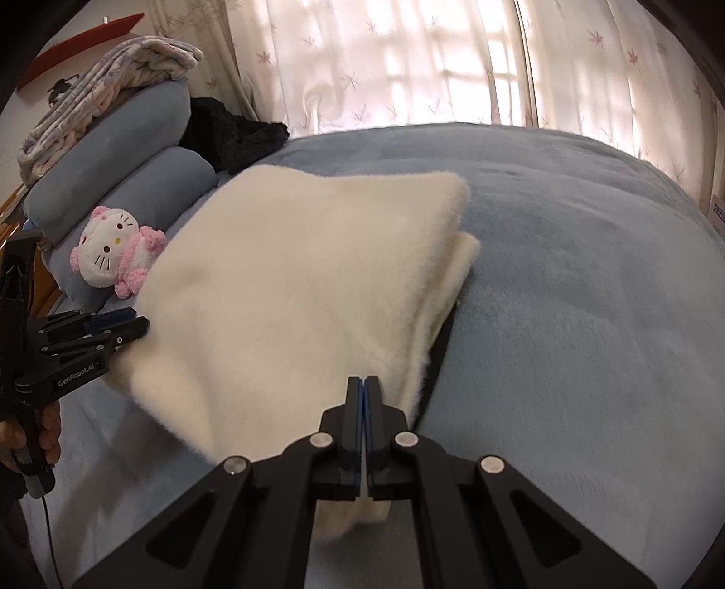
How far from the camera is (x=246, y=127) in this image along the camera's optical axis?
812mm

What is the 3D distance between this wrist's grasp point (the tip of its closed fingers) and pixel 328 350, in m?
0.03

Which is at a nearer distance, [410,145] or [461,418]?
[461,418]

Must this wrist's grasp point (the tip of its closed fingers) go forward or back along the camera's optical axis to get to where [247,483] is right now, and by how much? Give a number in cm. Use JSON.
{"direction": "back", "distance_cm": 6.9}

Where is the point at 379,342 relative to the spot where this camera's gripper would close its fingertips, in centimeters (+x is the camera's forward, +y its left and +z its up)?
(0.8, -0.7, 2.1)

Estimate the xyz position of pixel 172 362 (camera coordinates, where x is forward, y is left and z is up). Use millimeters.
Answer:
(155, 130, -35)

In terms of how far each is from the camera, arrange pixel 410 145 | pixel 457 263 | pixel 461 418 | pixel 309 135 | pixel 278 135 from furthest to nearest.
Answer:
pixel 309 135
pixel 278 135
pixel 410 145
pixel 457 263
pixel 461 418

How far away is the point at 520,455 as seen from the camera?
148mm

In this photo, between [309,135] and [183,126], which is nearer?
[183,126]

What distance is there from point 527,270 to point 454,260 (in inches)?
4.36

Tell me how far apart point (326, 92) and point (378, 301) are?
1.02 m

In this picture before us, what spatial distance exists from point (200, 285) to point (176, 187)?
65.3 cm

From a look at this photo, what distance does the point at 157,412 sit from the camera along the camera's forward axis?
14.6 cm

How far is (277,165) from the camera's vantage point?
0.65m

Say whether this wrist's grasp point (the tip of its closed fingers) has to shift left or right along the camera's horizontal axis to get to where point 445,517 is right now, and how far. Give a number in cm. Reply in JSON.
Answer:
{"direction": "right", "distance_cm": 1.7}

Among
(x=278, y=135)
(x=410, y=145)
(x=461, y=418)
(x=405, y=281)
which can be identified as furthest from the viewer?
(x=278, y=135)

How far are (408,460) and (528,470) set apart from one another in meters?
0.13

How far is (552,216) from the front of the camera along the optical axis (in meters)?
0.30

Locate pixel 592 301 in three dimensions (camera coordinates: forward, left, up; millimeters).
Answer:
(210, -231, 10)

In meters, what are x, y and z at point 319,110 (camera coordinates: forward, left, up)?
(0.836, 0.163, 0.754)

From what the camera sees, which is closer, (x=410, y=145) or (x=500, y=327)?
(x=500, y=327)

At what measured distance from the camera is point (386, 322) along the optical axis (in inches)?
5.50

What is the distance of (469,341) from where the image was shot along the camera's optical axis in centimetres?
21.7

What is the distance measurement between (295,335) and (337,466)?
0.09m

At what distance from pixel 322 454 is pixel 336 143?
0.83 metres

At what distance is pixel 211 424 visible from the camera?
0.14 meters

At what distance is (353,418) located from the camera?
92 mm
